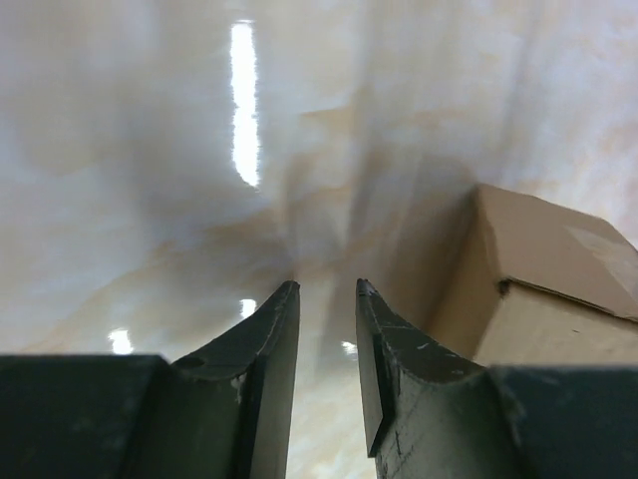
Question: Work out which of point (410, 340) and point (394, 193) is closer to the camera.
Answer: point (410, 340)

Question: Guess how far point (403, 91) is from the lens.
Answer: approximately 13.7 centimetres

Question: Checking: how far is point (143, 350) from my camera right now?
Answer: approximately 12.8 centimetres

